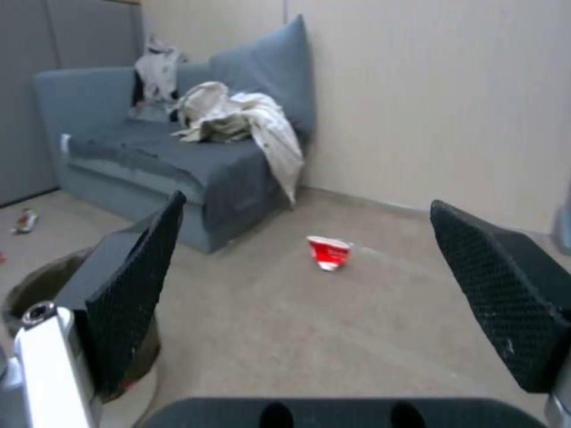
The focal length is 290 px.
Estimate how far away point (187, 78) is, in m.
1.824
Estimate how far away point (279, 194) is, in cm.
150.4
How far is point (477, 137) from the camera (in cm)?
124.9
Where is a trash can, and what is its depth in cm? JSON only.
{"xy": [35, 285], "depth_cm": 60.6}
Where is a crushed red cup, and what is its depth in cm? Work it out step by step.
Location: (328, 252)
Edge pixels: (311, 251), (348, 257)
Span in pixels = √((348 − 311)² + (257 − 251)²) = 37 px
Real span ≈ 13.6 cm
Distance = focal length × real span ÷ span in pixels = 290 × 13.6 ÷ 37 = 106.6 cm
